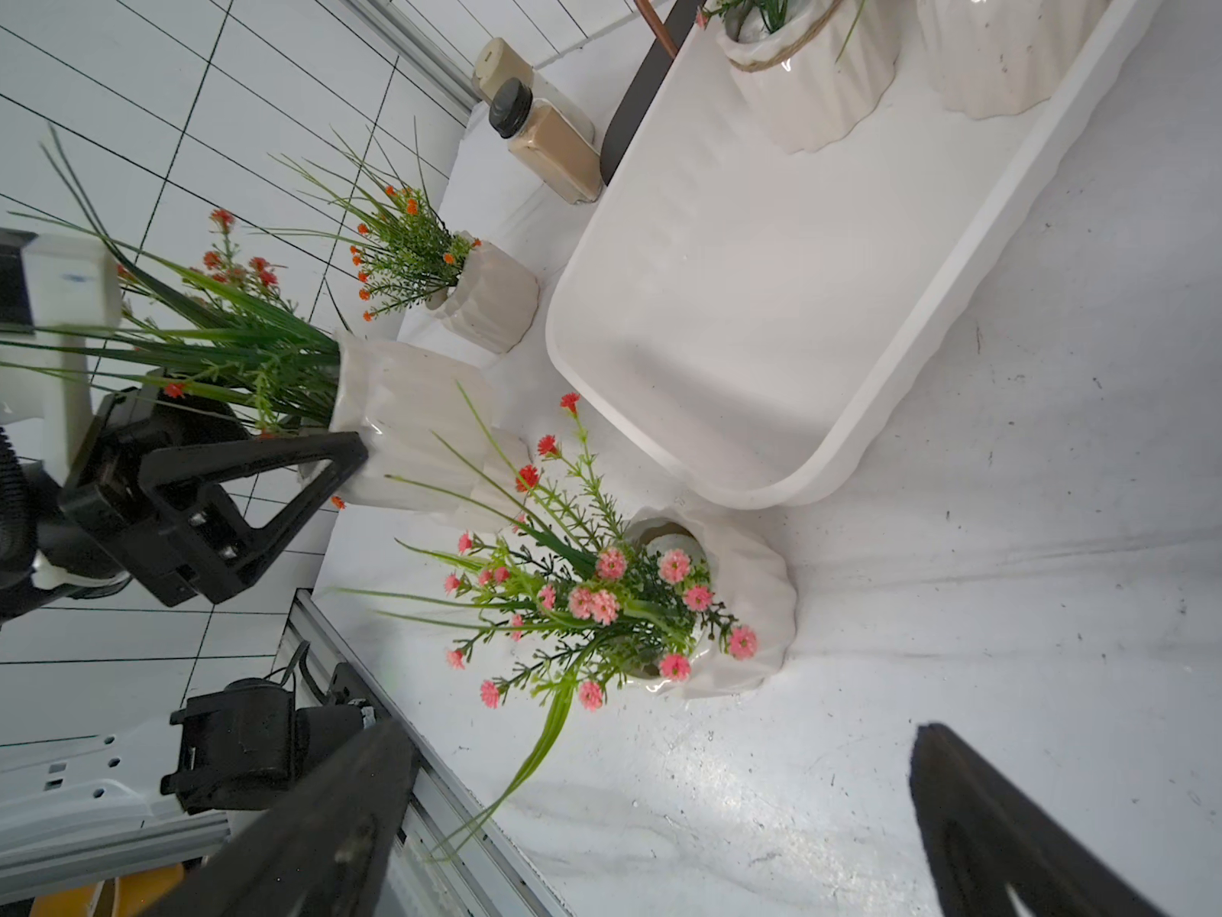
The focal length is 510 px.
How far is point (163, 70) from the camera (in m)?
0.575
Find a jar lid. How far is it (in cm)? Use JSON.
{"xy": [511, 103], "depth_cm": 43.4}
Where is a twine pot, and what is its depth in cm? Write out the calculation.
Position in the image: (811, 90)
Opposite edges: (743, 94), (899, 46)
Size in the image = √((899 - 743)² + (94 - 46)²) = 163 px
True size ≈ 9.7 cm
Depth = focal length × true size / size in the image = 510 × 9.7 / 163 = 30.3 cm
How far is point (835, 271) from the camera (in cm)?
31.9
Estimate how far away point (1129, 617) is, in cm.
20.2
